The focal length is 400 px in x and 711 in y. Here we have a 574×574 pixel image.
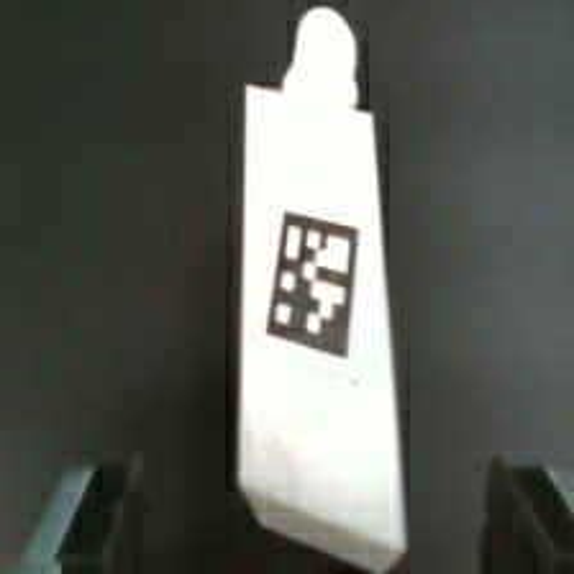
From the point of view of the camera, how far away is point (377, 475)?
84mm

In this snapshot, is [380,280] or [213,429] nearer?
[380,280]

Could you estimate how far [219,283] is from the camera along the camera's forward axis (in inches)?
5.45

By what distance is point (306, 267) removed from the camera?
0.098 metres

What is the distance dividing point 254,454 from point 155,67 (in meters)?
0.116

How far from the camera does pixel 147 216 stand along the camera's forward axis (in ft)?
0.484

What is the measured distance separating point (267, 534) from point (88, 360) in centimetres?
6.9

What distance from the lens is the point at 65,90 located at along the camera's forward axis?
16.7cm

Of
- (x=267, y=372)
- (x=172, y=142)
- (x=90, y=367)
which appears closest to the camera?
(x=267, y=372)

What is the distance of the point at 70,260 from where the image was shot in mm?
146

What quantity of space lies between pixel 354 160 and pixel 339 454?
43 millimetres

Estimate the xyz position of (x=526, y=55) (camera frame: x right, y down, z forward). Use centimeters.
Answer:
(8.9, -4.8, 15.4)

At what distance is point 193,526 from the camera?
119 mm

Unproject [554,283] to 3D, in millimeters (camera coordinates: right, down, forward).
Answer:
(84, 0, 130)

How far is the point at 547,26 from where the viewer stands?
0.156 m

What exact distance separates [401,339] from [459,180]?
0.041 m

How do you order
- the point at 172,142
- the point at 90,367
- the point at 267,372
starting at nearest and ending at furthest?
the point at 267,372 → the point at 90,367 → the point at 172,142

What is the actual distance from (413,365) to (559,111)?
7.9 cm

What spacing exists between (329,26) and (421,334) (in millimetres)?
62

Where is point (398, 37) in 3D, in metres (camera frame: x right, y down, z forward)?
(0.042, -0.055, 0.161)

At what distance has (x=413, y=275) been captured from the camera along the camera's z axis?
134 mm

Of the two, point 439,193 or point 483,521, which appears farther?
point 439,193

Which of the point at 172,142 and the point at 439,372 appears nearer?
the point at 439,372
